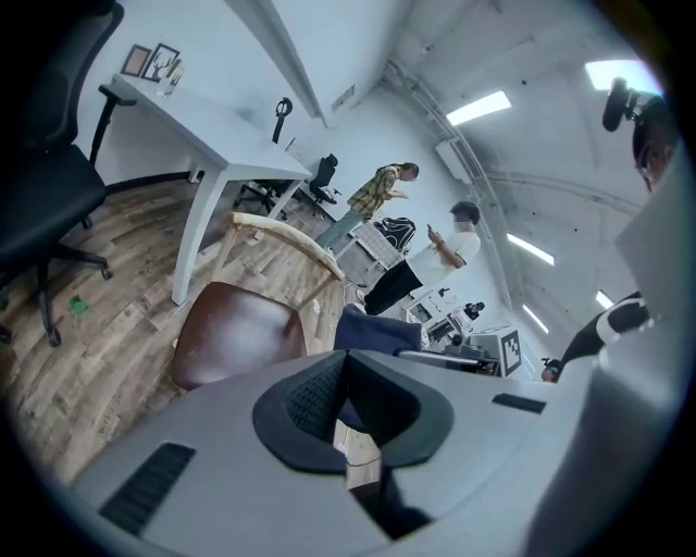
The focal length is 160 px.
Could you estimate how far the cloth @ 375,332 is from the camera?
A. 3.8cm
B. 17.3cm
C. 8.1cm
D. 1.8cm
B.
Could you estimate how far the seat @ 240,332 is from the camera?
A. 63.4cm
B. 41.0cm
B.
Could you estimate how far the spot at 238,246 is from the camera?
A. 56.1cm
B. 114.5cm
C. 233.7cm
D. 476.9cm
B.
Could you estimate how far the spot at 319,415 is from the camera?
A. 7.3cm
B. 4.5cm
A.
